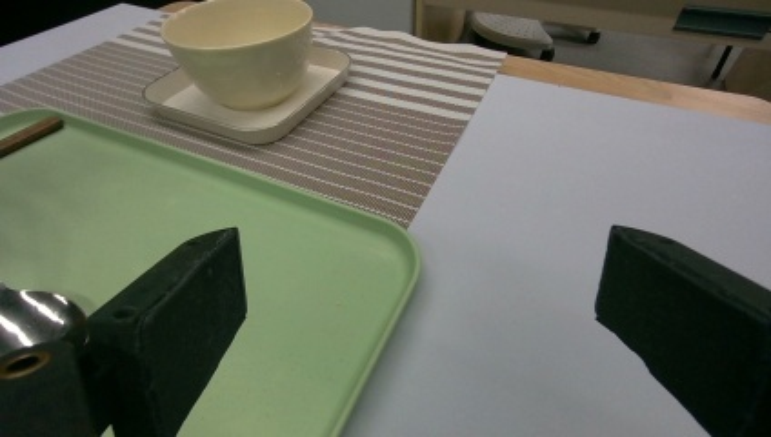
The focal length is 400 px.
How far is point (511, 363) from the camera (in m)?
0.19
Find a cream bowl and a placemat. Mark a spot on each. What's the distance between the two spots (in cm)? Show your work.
Cream bowl: at (264, 53), depth: about 29.1 cm
Placemat: at (362, 153), depth: about 30.2 cm
Gap across the image: about 10.2 cm
Depth gap = 30.2 - 29.1 = 1.1 cm
Straight-line distance = sqrt(gap across the image^2 + depth gap^2) = sqrt(10.2^2 + 1.1^2) = 10.3 cm
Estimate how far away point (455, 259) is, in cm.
23.0
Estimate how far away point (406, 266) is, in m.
0.22
